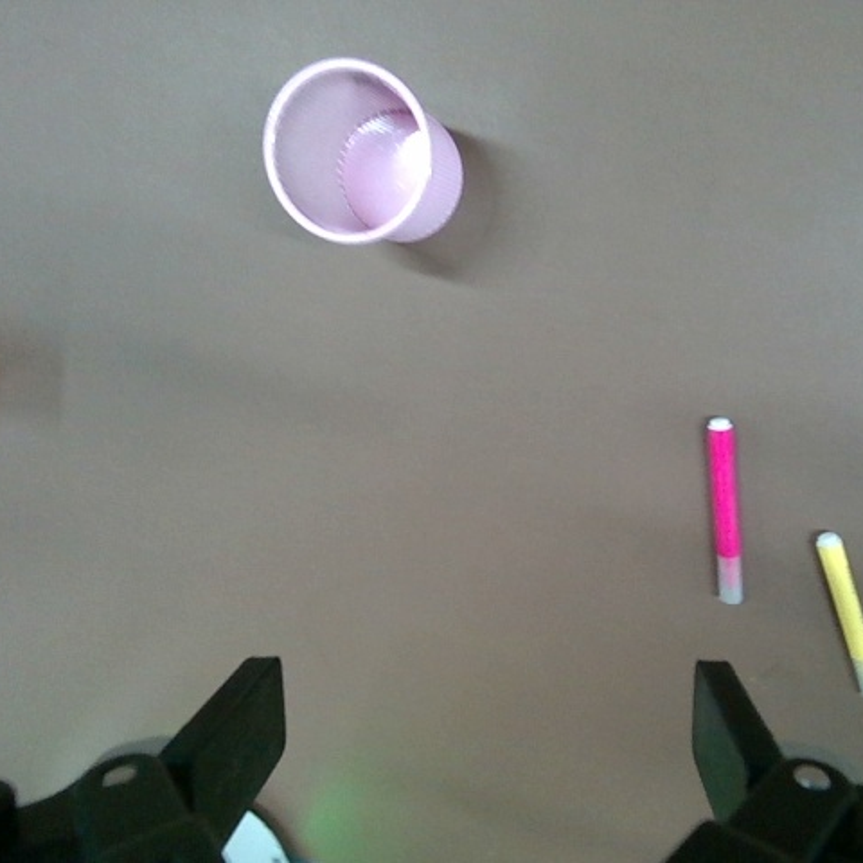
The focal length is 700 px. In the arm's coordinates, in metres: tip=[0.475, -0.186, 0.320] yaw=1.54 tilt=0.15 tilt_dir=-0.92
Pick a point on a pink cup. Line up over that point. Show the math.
Pink cup: at (365, 169)
Going straight down, the gripper lands at: (572, 443)
Error right in the image ≈ -0.131 m
Error up in the image ≈ 0.182 m
Image right, in the arm's axes = (cos(yaw), sin(yaw)) = (cos(1.54), sin(1.54)) = (0.031, 1.000)
Image up, in the arm's axes = (-sin(yaw), cos(yaw)) = (-1.000, 0.031)
Move = error right × image right + error up × image up = -0.131 × (0.031, 1.000) + 0.182 × (-1.000, 0.031) = (-0.186, -0.125) m
Target = tip + move = (0.475, -0.186) + (-0.186, -0.125) = (0.289, -0.311) m
Distance to move = √((-0.186)² + (-0.125)²) = 0.224 m
Already lined up (within 0.02 m)? 0.224 ≥ 0.02, so no
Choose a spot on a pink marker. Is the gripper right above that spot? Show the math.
Pink marker: at (720, 430)
Going straight down, the gripper lands at: (572, 443)
Error right in the image ≈ 0.097 m
Error up in the image ≈ 0.012 m
Image right, in the arm's axes = (cos(yaw), sin(yaw)) = (cos(1.54), sin(1.54)) = (0.031, 1.000)
Image up, in the arm's axes = (-sin(yaw), cos(yaw)) = (-1.000, 0.031)
Move = error right × image right + error up × image up = 0.097 × (0.031, 1.000) + 0.012 × (-1.000, 0.031) = (-0.009, 0.097) m
Target = tip + move = (0.475, -0.186) + (-0.009, 0.097) = (0.466, -0.089) m
Distance to move = √((-0.009)² + 0.097²) = 0.097 m
Lined up (within 0.02 m)? 0.097 ≥ 0.02, so no
